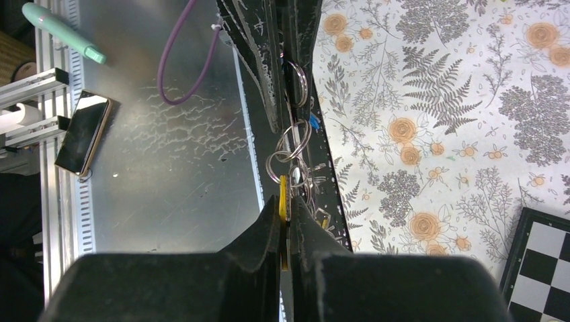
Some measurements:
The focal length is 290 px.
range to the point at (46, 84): 603 millimeters
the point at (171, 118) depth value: 544 millimeters
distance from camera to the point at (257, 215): 481 millimeters
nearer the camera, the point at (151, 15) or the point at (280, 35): the point at (280, 35)
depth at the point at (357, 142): 461 millimeters
